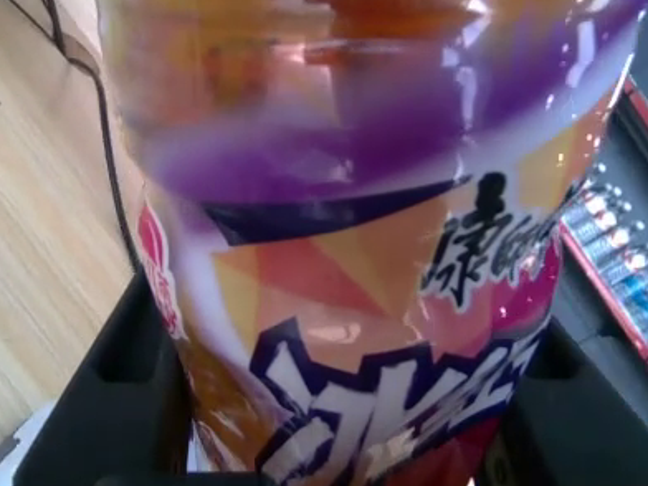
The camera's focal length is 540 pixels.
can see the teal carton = No
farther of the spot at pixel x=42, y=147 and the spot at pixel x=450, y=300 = The spot at pixel x=42, y=147
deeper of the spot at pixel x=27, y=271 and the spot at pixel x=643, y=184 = The spot at pixel x=643, y=184
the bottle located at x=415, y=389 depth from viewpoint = 3 inches
